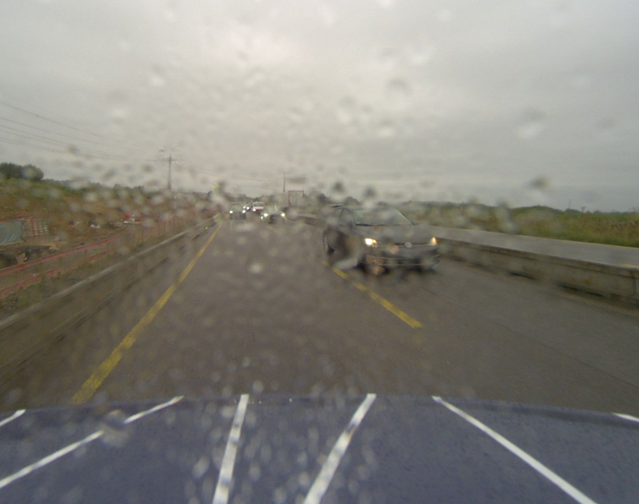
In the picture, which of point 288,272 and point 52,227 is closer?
point 288,272

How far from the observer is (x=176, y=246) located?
12097 mm

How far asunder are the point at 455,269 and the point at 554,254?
4685mm

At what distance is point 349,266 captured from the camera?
993cm

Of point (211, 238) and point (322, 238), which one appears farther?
point (211, 238)

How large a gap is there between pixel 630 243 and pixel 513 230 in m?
5.47

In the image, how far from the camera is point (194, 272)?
29.6ft

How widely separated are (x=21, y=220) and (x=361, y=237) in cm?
5185

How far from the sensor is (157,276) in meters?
8.33

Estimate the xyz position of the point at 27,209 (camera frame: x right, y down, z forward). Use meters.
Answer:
(-43.54, -5.92, 48.11)

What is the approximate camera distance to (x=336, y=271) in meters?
9.36

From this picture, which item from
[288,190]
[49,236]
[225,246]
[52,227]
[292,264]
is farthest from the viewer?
[288,190]

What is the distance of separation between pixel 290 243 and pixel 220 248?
2.88 meters

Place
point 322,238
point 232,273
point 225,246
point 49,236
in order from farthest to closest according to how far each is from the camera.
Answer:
point 49,236, point 225,246, point 322,238, point 232,273

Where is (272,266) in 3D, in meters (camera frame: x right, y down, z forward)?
(-1.33, 0.40, 9.90)

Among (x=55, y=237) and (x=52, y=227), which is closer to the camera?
(x=55, y=237)

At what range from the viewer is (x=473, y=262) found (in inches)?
391

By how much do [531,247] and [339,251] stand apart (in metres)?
8.17

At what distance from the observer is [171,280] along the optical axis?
7.98 metres

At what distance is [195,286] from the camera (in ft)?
24.7

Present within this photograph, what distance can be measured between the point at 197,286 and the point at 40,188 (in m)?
71.7

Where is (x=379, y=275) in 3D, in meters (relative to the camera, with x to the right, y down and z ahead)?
(1.20, 0.50, 8.87)

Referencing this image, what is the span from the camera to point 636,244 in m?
15.3
